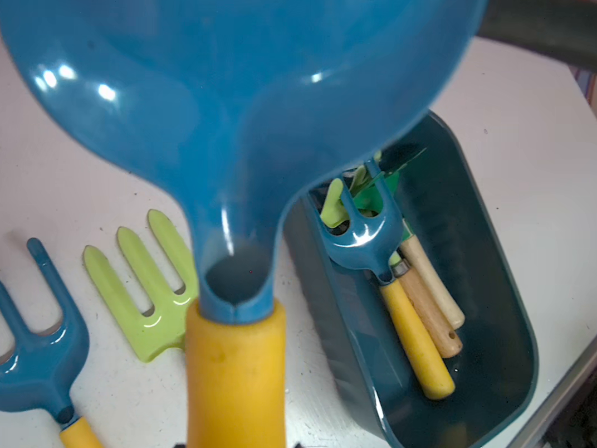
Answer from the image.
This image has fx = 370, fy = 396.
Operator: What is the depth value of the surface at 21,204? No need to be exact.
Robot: About 23 cm.
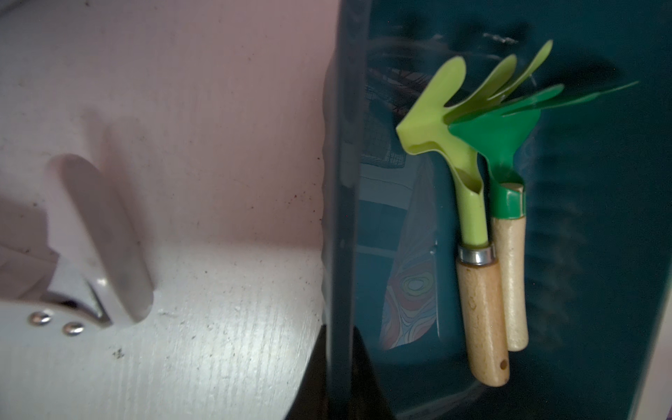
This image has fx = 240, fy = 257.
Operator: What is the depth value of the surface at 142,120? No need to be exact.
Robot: About 9 cm.
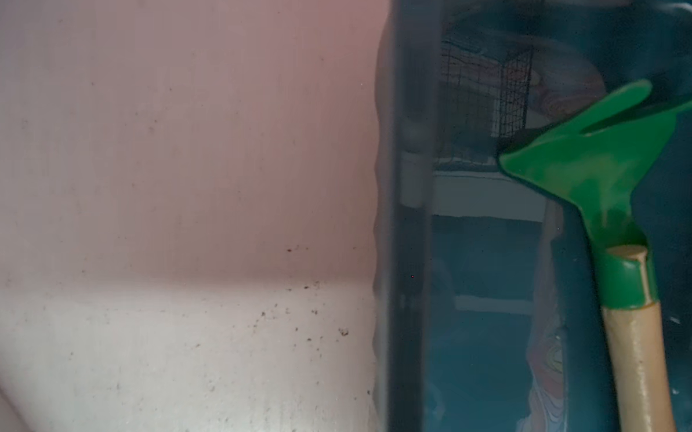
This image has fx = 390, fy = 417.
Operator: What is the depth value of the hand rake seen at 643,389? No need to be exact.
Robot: About 13 cm.
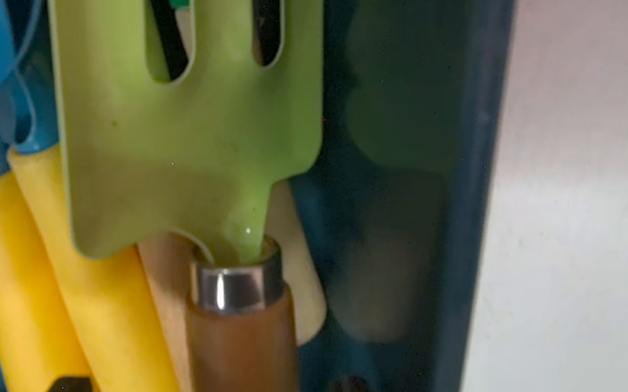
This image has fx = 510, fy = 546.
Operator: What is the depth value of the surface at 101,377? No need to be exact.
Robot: About 13 cm.
